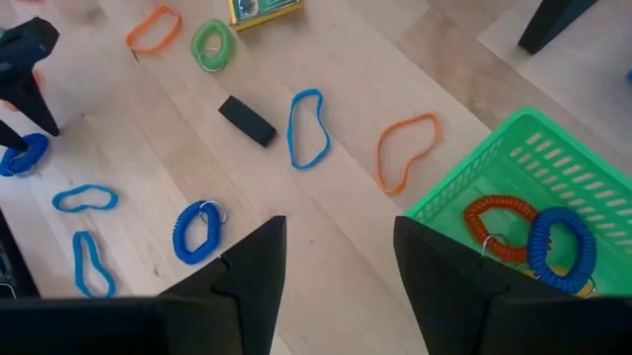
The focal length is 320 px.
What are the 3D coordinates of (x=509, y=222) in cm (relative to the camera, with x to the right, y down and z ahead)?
(14.1, 3.3, 23.1)

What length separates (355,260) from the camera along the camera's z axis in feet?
0.834

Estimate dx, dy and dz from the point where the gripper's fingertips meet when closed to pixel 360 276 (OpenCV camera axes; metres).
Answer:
(0.026, 0.060, 0.142)

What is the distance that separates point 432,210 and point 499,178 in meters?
0.061

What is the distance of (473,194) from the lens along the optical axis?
24.0cm

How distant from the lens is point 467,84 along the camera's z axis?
10.14 inches

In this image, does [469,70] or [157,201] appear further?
[157,201]

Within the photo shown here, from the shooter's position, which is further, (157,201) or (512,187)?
(157,201)

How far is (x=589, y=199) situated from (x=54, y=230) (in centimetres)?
46.8

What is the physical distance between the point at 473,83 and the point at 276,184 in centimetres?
18.4

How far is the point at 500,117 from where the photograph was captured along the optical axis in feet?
0.810

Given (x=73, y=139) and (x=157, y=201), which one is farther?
(x=73, y=139)

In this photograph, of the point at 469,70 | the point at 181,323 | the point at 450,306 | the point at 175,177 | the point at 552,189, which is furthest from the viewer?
the point at 175,177

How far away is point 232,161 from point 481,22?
0.804 ft

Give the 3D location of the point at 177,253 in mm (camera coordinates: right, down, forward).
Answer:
(-123, 69, 285)

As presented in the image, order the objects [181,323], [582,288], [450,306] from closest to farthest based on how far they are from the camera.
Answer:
[181,323] → [450,306] → [582,288]

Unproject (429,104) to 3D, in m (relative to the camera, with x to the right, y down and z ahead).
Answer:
(0.094, -0.059, 0.262)

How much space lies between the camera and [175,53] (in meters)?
0.336

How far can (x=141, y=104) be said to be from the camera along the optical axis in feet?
1.097

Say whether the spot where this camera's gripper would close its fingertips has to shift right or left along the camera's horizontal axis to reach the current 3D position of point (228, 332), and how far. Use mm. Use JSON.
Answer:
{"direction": "left", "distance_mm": 25}

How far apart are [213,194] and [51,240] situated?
0.193 meters

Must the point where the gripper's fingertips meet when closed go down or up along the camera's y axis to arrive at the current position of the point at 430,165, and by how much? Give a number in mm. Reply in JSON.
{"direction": "up", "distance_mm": 27}

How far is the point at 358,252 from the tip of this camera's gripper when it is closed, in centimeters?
15.4

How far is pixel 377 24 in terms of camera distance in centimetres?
28.6

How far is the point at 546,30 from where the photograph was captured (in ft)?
0.721

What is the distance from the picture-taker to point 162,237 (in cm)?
30.1

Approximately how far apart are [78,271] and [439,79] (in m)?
0.383
